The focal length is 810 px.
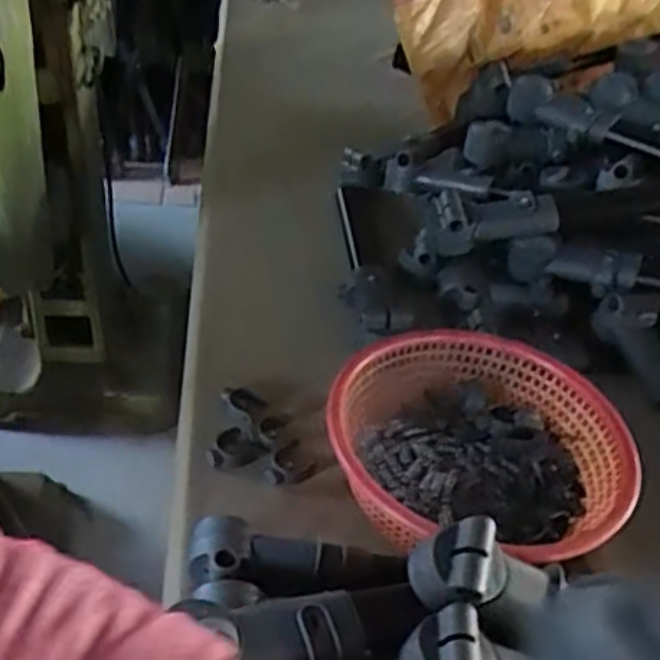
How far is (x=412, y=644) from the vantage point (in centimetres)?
60.7

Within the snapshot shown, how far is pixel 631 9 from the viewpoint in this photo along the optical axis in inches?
61.71

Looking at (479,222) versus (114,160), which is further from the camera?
(114,160)

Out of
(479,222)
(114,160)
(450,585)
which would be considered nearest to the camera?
(450,585)

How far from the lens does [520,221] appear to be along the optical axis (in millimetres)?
1093

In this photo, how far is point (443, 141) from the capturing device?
4.399ft

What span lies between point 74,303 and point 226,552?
116.9 centimetres

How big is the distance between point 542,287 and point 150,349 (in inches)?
38.05

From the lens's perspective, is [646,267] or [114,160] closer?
[646,267]

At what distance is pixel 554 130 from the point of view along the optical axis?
1.258m

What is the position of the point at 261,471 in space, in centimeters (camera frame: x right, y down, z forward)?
(-7.4, 15.3, 85.1)

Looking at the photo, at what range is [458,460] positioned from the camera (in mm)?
900

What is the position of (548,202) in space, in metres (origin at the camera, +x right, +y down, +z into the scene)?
(0.280, -0.161, 1.089)

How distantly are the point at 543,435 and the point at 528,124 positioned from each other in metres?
0.567

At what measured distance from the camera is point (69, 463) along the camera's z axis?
187.7cm

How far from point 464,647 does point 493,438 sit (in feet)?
1.184

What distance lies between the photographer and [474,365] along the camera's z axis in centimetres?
94.0

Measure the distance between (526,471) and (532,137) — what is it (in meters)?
0.604

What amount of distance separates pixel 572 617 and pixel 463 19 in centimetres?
131.9

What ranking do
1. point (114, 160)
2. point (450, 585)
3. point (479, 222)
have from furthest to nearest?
point (114, 160) > point (479, 222) > point (450, 585)

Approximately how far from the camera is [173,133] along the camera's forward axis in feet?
8.817

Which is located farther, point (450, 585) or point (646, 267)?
point (646, 267)

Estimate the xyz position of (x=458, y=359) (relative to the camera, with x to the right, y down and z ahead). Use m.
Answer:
(0.145, 0.036, 0.936)
